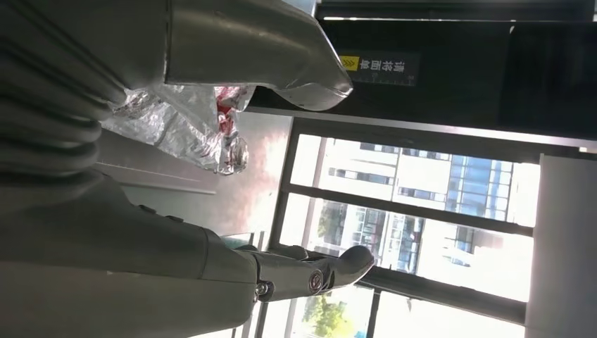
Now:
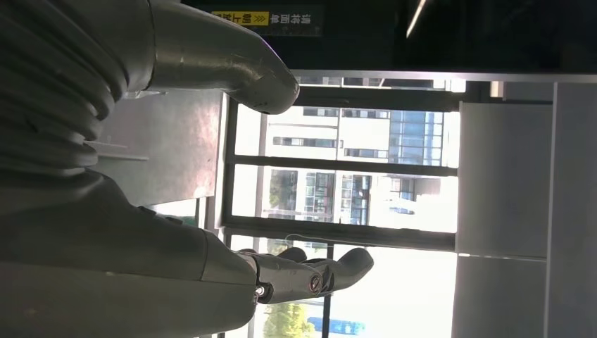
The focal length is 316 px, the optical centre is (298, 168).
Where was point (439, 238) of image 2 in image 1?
[505, 305]
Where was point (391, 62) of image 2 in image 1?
[496, 120]
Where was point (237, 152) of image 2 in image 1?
[292, 181]
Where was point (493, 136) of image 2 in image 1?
[580, 196]
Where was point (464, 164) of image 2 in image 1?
[541, 224]
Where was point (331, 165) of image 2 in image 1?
[384, 205]
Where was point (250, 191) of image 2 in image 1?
[299, 220]
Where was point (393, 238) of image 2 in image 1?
[448, 295]
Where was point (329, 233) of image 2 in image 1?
[377, 278]
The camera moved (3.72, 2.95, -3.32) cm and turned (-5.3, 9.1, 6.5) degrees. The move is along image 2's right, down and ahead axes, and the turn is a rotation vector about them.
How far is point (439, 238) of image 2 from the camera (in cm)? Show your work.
Match in image 1: (505, 305)
Lens distortion: small
Corrected for the turn = (505, 305) rotated by (5.3, -9.1, -6.5) degrees = (445, 243)
Parallax in x = 445 − 439 = 6 px, too small to triangulate
Depth ≈ 246.0 cm
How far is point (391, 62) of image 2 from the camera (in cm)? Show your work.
Match in image 1: (496, 120)
Lens distortion: small
Corrected for the turn = (496, 120) rotated by (5.3, -9.1, -6.5) degrees = (428, 76)
Parallax in x = 428 − 391 = 37 px
Pixels from centre = 428 − 298 = 130 px
Depth = (focal length × move right − pixels from centre × move ahead) ÷ parallax = (316 × 3.72 − 130 × (-3.32)) ÷ 37 = (1175.52 − (-431.6)) ÷ 37 = 1607.12 ÷ 37 = 43.4 cm
